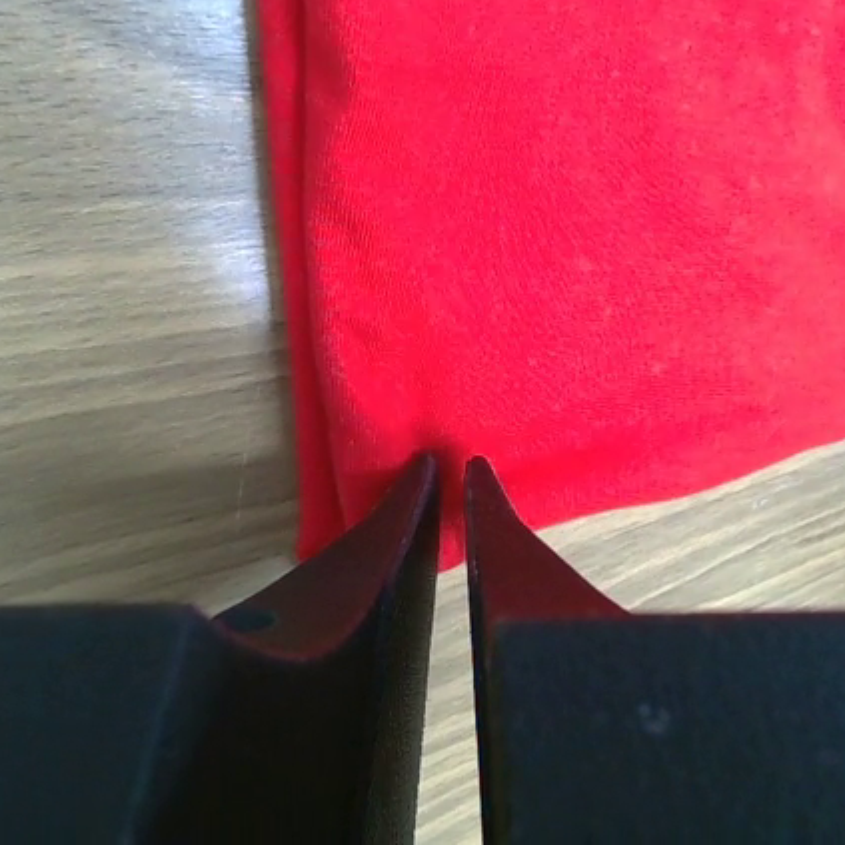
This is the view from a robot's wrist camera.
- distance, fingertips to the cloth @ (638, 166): 7.0cm
